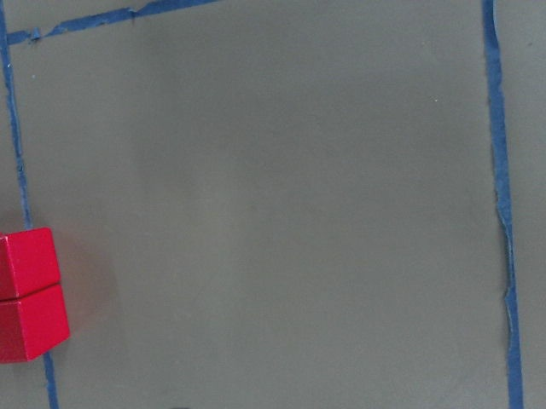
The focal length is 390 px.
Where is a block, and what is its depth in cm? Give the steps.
Position in the image: (32, 319)
Edges: (25, 297), (36, 356)
Apparent size = sqrt((36 - 25)^2 + (356 - 297)^2) = 60 px
Real size: about 5.2 cm
Distance = focal length * real size / apparent size = 390 * 5.2 / 60 = 33.8 cm
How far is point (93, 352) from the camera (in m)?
0.365
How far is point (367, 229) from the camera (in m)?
0.314
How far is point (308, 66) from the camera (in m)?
0.312
